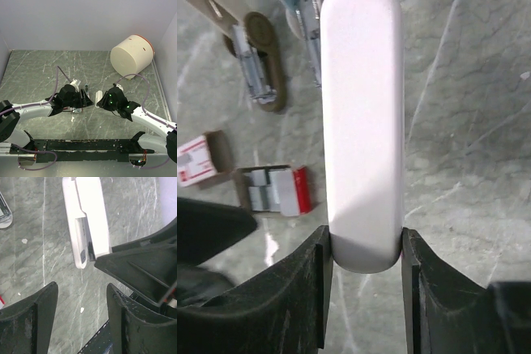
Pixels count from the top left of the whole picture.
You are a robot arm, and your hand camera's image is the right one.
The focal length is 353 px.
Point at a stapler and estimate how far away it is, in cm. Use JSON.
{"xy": [361, 121], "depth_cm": 12.2}
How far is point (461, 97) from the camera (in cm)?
19.2
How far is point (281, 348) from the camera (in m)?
0.074
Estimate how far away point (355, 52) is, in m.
0.117
